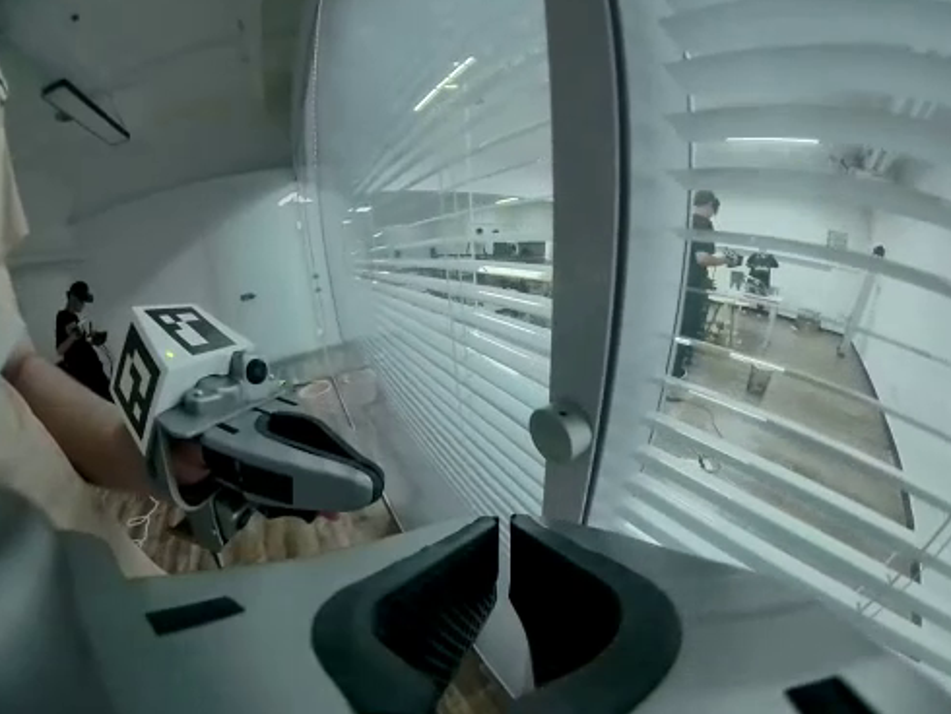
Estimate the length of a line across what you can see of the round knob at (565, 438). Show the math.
Physical size ≈ 2.9 cm
Endpoints: (550, 407), (576, 459)
Apparent size = sqrt((576 - 550)^2 + (459 - 407)^2) = 58 px
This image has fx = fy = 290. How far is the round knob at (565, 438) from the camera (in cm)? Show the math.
Depth = focal length * physical size / apparent size = 290 * 2.9 / 58 = 14.5 cm
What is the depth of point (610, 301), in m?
0.111
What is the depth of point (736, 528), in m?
0.113
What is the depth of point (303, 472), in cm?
13.0
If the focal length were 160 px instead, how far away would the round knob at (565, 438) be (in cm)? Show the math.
Depth = focal length * physical size / apparent size = 160 * 2.9 / 58 = 8.0 cm
